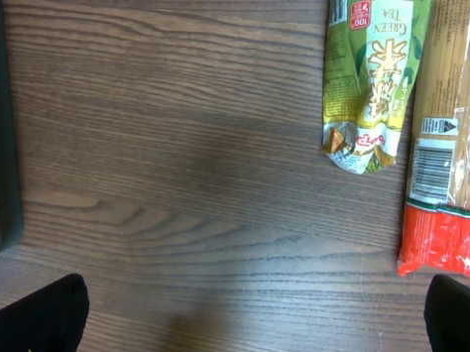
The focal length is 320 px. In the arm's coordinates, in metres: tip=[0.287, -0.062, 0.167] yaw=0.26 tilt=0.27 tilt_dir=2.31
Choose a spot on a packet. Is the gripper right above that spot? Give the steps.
Packet: at (376, 31)
Spot straight below the gripper: (278, 175)
Error right in the picture: about 0.058 m
Error up in the picture: about 0.098 m
Picture right, in the arm's axes = (cos(yaw), sin(yaw)) = (cos(0.26), sin(0.26)) = (0.966, 0.257)
Picture up, in the arm's axes = (-sin(yaw), cos(yaw)) = (-0.257, 0.966)
Move = error right * picture right + error up * picture up = 0.058 * (0.966, 0.257) + 0.098 * (-0.257, 0.966) = (0.031, 0.110) m
Target = tip + move = (0.287, -0.062) + (0.031, 0.110) = (0.318, 0.048) m
Length of the move = sqrt(0.031^2 + 0.110^2) = 0.114 m
Lined up (within 0.02 m)? 0.114 >= 0.02, so no
